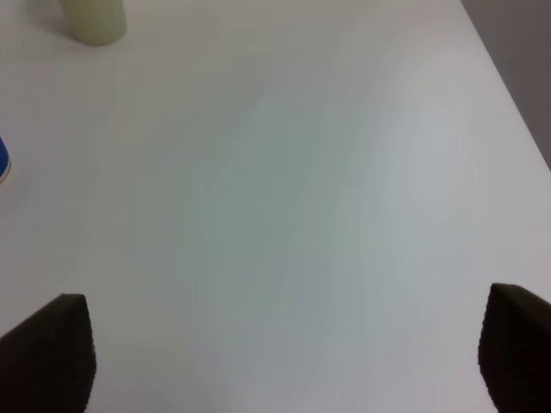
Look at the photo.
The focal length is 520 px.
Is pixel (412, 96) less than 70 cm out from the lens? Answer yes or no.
Yes.
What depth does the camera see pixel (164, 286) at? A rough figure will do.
36 cm.
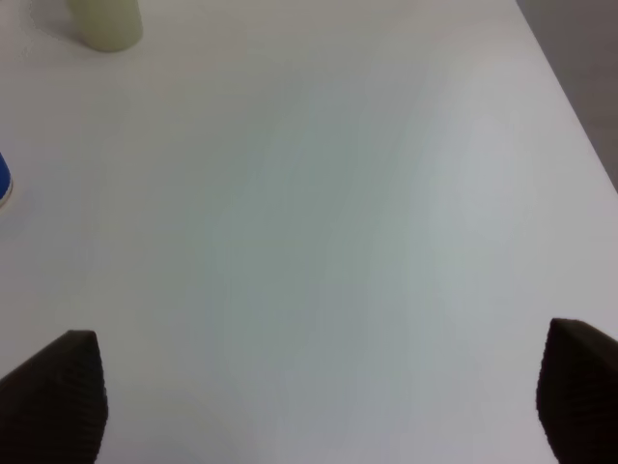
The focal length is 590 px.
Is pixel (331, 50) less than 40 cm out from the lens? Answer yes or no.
No.
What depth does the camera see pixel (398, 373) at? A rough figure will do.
34 cm.
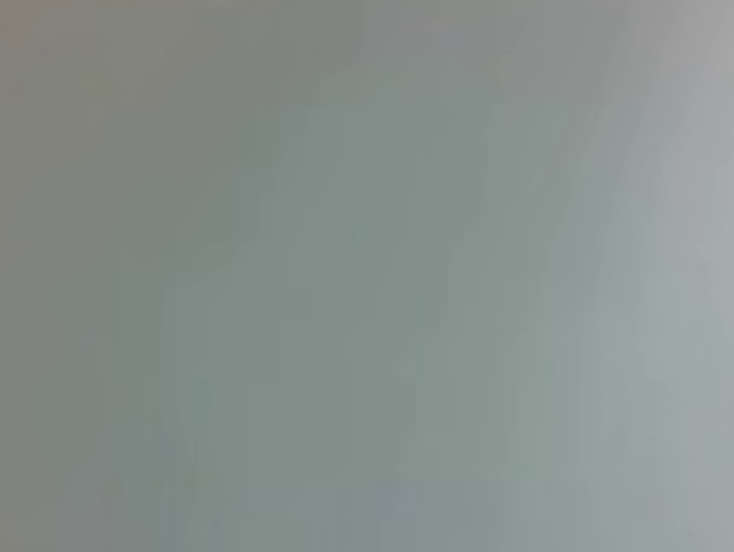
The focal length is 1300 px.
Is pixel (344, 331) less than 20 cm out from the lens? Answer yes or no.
No.
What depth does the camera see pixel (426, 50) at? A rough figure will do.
50 cm.
